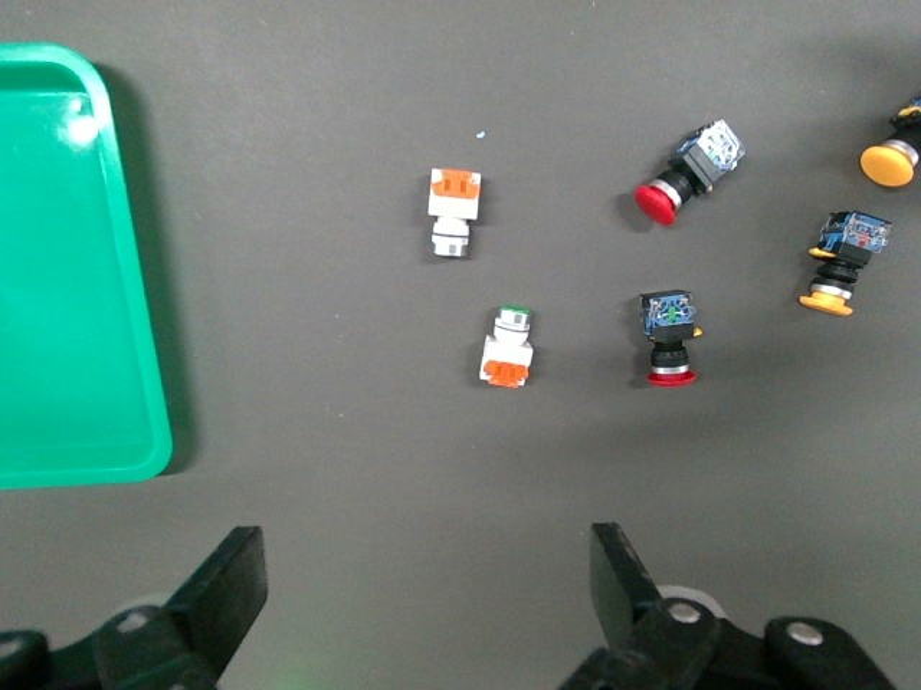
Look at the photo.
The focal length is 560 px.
The gap from the gripper tips to the white buttons at x=454, y=212 is around 0.300 m.
The axial distance from the jaws to the green tray at x=65, y=288 is 0.291 m.
The horizontal and vertical correction to target the green tray at x=65, y=288 is 0.313 m left and 0.088 m up.
